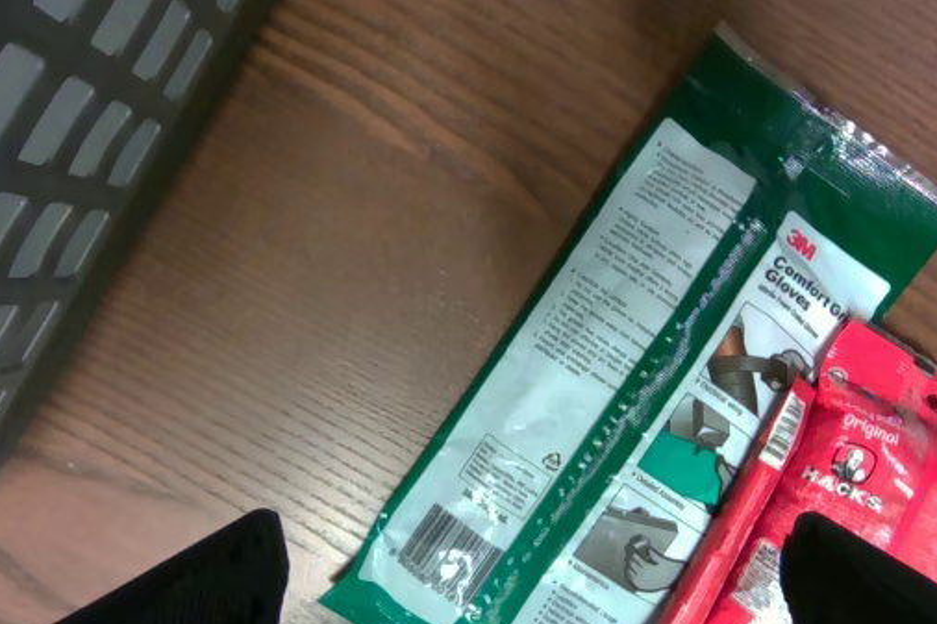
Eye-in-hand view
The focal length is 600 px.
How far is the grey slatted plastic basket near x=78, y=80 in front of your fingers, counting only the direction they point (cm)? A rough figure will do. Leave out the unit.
10

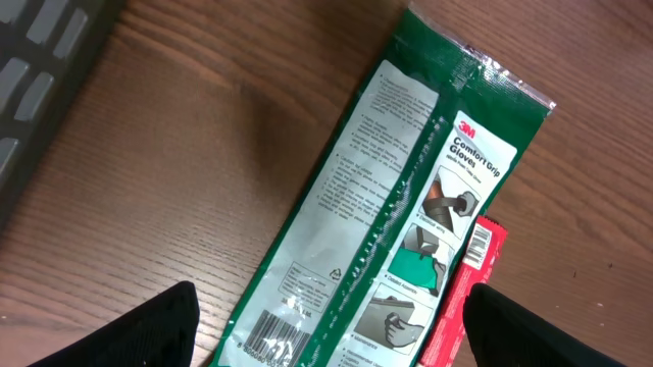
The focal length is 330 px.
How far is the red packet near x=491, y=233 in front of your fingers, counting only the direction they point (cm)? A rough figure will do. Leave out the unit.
15

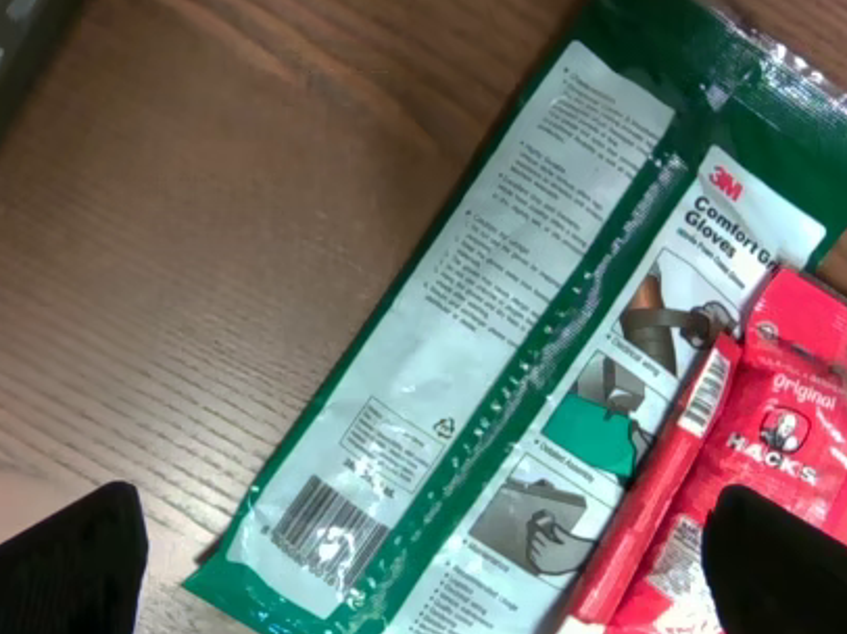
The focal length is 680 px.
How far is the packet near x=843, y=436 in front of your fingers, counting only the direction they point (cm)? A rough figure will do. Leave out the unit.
13

